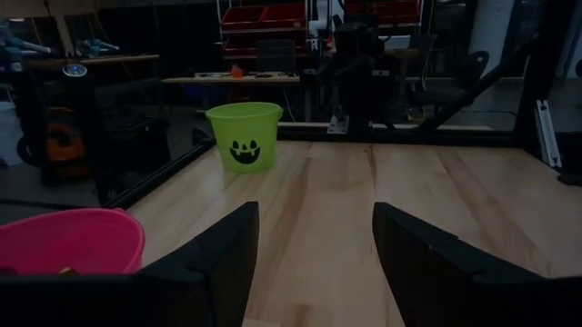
Along the camera's viewing axis, the spot at x=212, y=94 is 3.41 metres out.
Measured from the camera, the farther of the spot at x=276, y=43 and the spot at x=50, y=201 is the spot at x=276, y=43.
The spot at x=231, y=89 lies at roughly 3.31 metres from the camera.
Between the spot at x=117, y=182 and the spot at x=486, y=57, the more distant from the lens is the spot at x=486, y=57.
The z-distance from the camera to the spot at x=322, y=243 is 0.38 metres.
A straight line from the spot at x=322, y=243 to the spot at x=212, y=94 would be 3.32 metres long.
